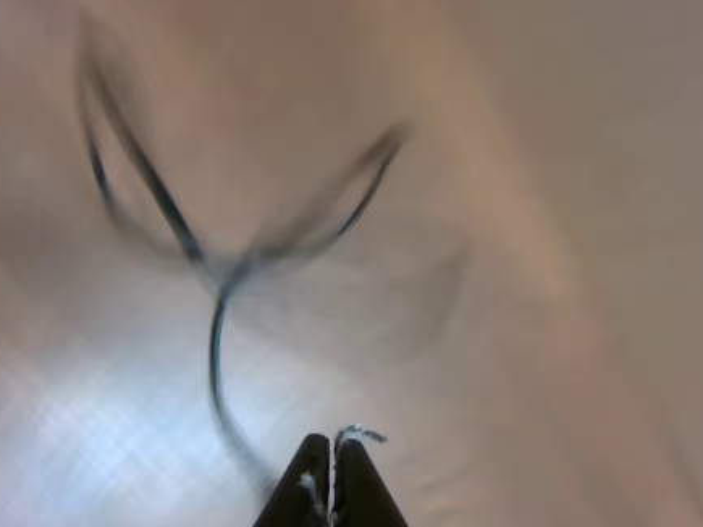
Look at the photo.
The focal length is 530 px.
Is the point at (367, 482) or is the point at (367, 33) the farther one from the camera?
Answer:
point at (367, 33)
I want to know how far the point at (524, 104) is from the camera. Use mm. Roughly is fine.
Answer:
444
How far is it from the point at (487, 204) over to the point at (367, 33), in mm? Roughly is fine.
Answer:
168
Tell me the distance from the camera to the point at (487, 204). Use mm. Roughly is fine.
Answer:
447
